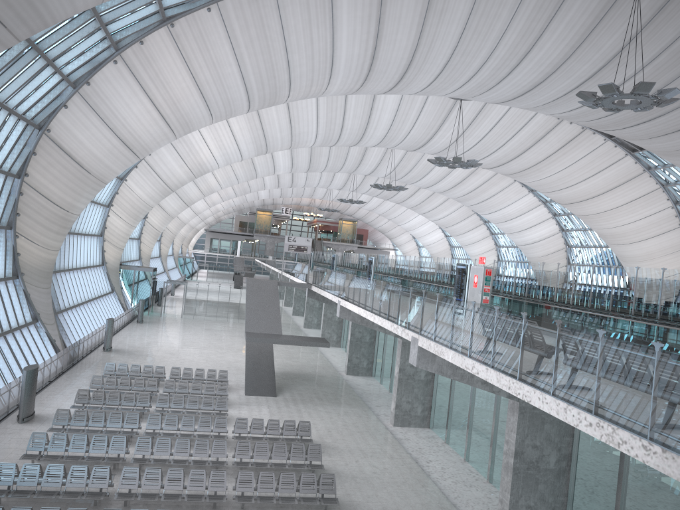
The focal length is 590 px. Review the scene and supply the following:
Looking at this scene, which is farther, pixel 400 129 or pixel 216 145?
pixel 400 129

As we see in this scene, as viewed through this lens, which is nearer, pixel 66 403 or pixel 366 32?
pixel 66 403

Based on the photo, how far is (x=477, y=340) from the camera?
1074 cm

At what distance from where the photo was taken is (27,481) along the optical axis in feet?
47.6

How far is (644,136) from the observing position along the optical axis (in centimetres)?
3643

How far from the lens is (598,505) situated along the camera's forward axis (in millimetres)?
13634

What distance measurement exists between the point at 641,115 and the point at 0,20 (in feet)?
107

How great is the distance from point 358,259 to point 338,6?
89.4 ft

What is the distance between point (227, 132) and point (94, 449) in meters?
30.8

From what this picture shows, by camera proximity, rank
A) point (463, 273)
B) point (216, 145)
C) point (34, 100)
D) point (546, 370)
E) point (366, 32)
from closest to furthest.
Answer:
point (546, 370) < point (463, 273) < point (34, 100) < point (366, 32) < point (216, 145)

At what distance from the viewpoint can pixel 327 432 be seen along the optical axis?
2223cm

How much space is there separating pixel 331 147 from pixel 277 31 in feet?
123

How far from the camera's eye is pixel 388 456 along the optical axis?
66.2ft

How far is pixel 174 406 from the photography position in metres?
21.9

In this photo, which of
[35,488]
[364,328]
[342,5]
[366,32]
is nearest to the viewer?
[35,488]

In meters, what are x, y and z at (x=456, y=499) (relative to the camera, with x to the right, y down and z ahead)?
(3.42, 7.17, 17.26)

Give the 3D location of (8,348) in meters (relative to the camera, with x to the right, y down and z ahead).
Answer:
(-13.29, 3.77, 23.65)

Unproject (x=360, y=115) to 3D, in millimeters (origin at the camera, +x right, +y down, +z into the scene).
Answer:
(1607, -10685, 45227)

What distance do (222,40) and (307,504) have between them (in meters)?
18.8

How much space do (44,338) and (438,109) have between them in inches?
1230

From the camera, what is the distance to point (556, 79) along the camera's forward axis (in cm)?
3112

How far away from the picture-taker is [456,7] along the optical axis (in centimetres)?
2592

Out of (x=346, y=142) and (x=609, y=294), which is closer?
(x=609, y=294)
